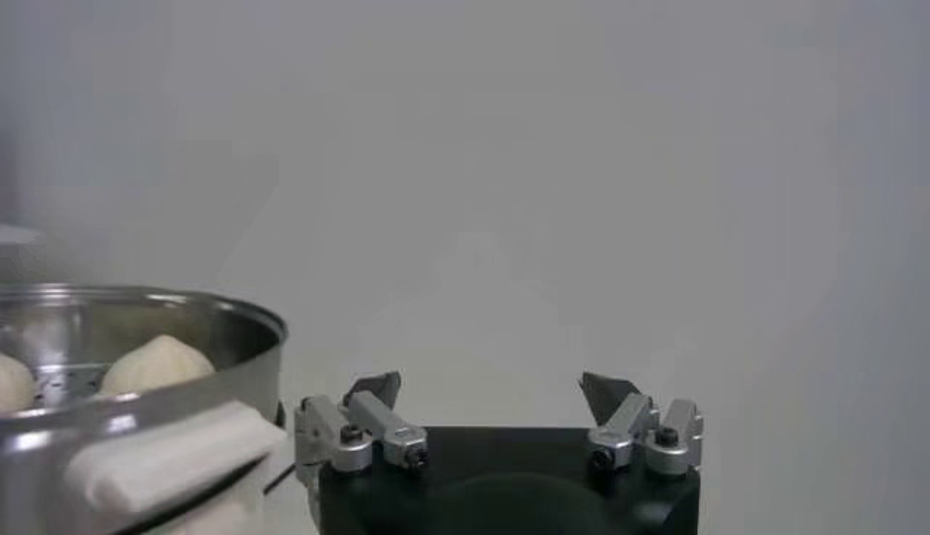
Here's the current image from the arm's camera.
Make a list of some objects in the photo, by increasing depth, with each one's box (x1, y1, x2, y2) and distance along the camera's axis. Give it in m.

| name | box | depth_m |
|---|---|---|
| metal steamer pot | [0, 285, 286, 535] | 0.206 |
| white steamed bun | [0, 353, 35, 413] | 0.330 |
| white steamed bun | [100, 336, 215, 395] | 0.363 |

